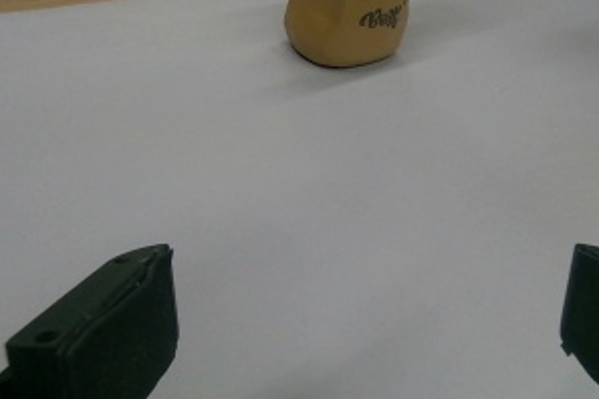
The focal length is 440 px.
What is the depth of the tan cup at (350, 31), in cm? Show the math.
Physical size ≈ 7.8 cm
Edges: (287, 31), (402, 31)
Apparent size = 402 - 287 = 115 px
Depth = focal length * physical size / apparent size = 440 * 7.8 / 115 = 29.8 cm
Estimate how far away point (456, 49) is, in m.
0.341
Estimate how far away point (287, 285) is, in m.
0.169
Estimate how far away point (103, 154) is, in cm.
21.3
